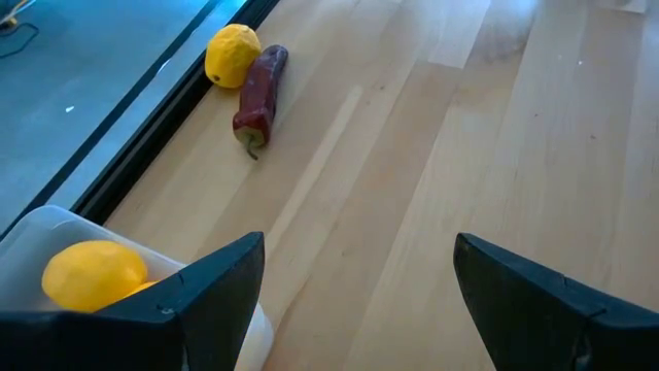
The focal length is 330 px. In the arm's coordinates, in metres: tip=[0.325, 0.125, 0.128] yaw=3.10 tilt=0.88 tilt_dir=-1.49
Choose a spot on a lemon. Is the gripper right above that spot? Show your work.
Lemon: pixel (234, 45)
Going straight down, the gripper lands at: (378, 316)
Gap right in the image ≈ -0.119 m
Gap up in the image ≈ 0.240 m
Image right, in the arm's axes = (cos(yaw), sin(yaw)) = (cos(3.10), sin(3.10)) = (-0.999, 0.042)
Image up, in the arm's axes = (-sin(yaw), cos(yaw)) = (-0.042, -0.999)
Move = gap right × image right + gap up × image up = -0.119 × (-0.999, 0.042) + 0.240 × (-0.042, -0.999) = (0.109, -0.245) m
Target = tip + move = (0.325, 0.125) + (0.109, -0.245) = (0.434, -0.120) m
Distance to move = √(0.109² + (-0.245)²) = 0.268 m
Lined up (within 0.02 m)? 0.268 ≥ 0.02, so no
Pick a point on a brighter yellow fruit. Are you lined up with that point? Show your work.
Brighter yellow fruit: pixel (95, 272)
Going straight down, the gripper lands at: (378, 316)
Gap right in the image ≈ -0.182 m
Gap up in the image ≈ 0.023 m
Image right, in the arm's axes = (cos(yaw), sin(yaw)) = (cos(3.10), sin(3.10)) = (-0.999, 0.042)
Image up, in the arm's axes = (-sin(yaw), cos(yaw)) = (-0.042, -0.999)
Move = gap right × image right + gap up × image up = -0.182 × (-0.999, 0.042) + 0.023 × (-0.042, -0.999) = (0.181, -0.031) m
Target = tip + move = (0.325, 0.125) + (0.181, -0.031) = (0.506, 0.094) m
Distance to move = √(0.181² + (-0.031)²) = 0.184 m
Lined up (within 0.02 m)? 0.184 ≥ 0.02, so no
